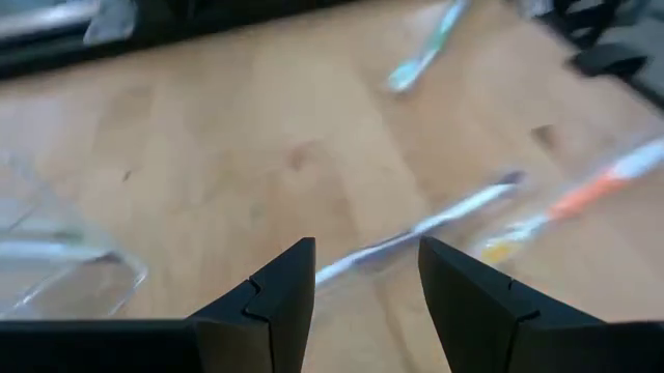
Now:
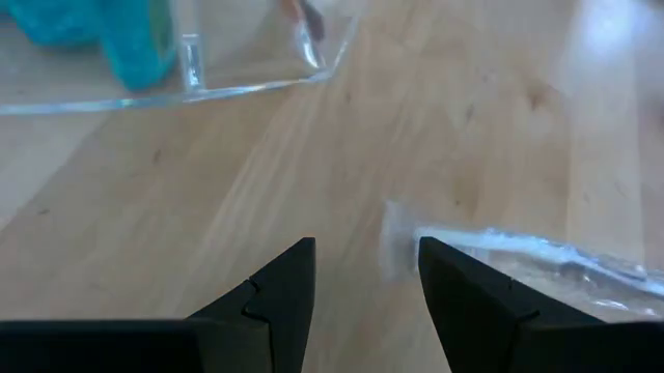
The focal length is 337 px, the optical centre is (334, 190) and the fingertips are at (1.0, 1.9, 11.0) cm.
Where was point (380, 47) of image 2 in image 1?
[173, 223]
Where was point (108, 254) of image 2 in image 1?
out of view
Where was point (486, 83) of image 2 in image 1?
[257, 181]
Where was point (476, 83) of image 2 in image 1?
[251, 187]
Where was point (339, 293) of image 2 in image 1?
out of view
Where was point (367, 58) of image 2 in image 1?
[168, 238]
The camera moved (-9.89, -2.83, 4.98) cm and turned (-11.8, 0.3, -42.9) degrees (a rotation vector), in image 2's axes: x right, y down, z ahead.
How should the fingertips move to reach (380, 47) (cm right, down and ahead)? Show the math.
Same point in image 1: (173, 223)
Lens distortion: small
Without the rotation = (173, 223) rotated by (11.8, -0.3, 42.9) degrees = (212, 35)
Disparity in x = 212 - 380 = -168 px
Pixels from centre = 212 - 334 = -122 px
Depth = (focal length * move right - pixels from centre * move ahead) / disparity = (337 * (-9.89) - (-122) * 4.98) / (-168) = (-3332.93 - (-607.56)) / (-168) = -2725.37 / (-168) = 16.2 cm
Right of the camera = (x - centre x) * depth / focal length = (380 - 334) * 16.2 / 337 = 2.2 cm
Down from the camera = (y - centre y) * depth / focal length = (47 - 190) * 16.2 / 337 = -6.9 cm
Offset = (right, down, depth) - fingertips = (2.2, -6.9, 16.2) - (1.0, 1.9, 11.0) = (1.2, -8.8, 5.2) cm
Between the fingers? no
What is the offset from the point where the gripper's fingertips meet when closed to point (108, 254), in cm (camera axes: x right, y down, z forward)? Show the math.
Same point in image 1: out of view, so can't triangulate
Depth: about 9.9 cm
Right of the camera = (x - centre x) * depth / focal length = (108 - 334) * 9.9 / 337 = -6.6 cm
Down from the camera = (y - centre y) * depth / focal length = (254 - 190) * 9.9 / 337 = 1.9 cm
Offset = (right, down, depth) - fingertips = (-6.6, 1.9, 9.9) - (1.0, 1.9, 11.0) = (-7.6, 0.0, -1.1) cm
Between the fingers? no
